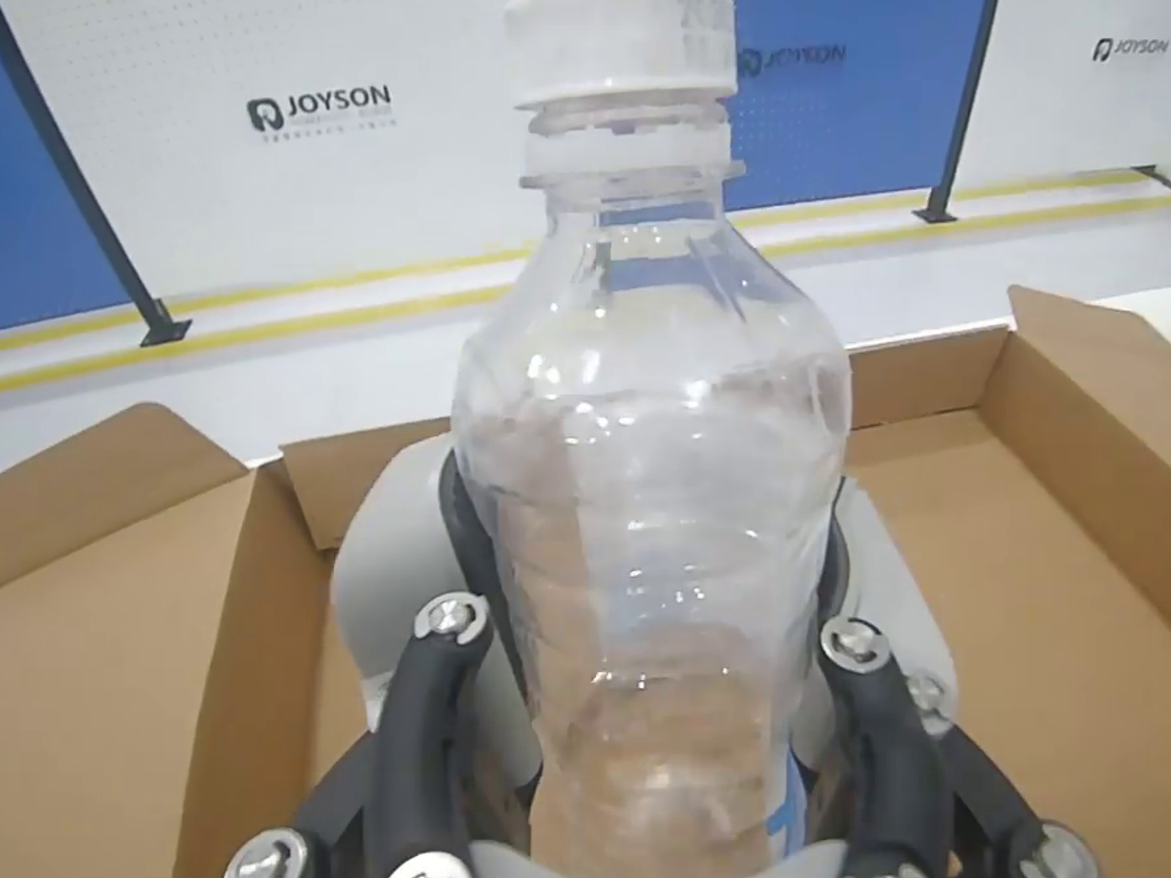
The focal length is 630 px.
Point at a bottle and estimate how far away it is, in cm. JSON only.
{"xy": [652, 498], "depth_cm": 9.1}
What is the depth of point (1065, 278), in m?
2.183
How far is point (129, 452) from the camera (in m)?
0.310
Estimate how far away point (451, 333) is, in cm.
206.3
